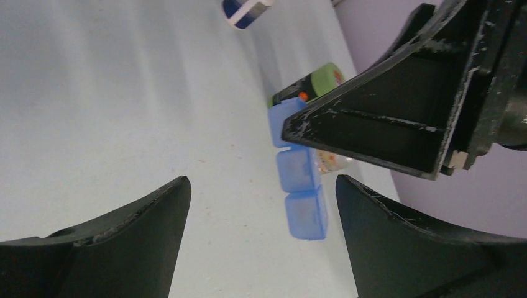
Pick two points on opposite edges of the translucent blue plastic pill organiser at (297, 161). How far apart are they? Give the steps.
Actual span ~ 2.4 cm
Edge pixels: (278, 174), (317, 166)
Apparent span = sqrt((317 - 278)**2 + (174 - 166)**2) = 40 px
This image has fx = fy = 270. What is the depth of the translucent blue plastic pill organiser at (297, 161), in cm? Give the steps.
Distance from the camera = focal length * actual span / apparent span = 270 * 2.4 / 40 = 16.2 cm
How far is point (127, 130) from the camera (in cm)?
24.1
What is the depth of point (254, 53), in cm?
41.9
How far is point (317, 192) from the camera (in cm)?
16.2
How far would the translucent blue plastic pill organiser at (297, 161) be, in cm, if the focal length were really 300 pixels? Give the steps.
Distance from the camera = focal length * actual span / apparent span = 300 * 2.4 / 40 = 18.0 cm
